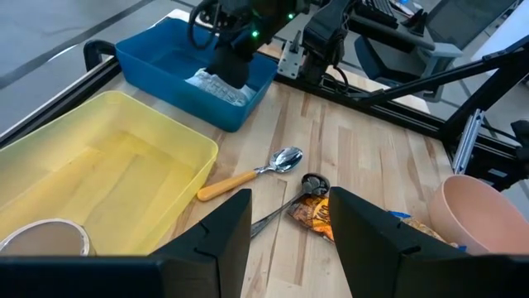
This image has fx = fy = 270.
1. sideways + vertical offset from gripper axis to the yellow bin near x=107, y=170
To center the yellow bin near x=107, y=170 on the tool axis, the gripper moves 23.2 centimetres left and 9.6 centimetres down.
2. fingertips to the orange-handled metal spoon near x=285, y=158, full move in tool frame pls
The fingertips will meet the orange-handled metal spoon near x=285, y=158 after a gripper-frame move of 2.0 centimetres right, 11.1 centimetres down and 32.8 centimetres forward.
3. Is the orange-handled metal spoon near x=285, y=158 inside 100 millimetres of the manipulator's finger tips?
No
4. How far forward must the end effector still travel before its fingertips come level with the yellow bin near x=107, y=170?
Something like 24.0 centimetres.
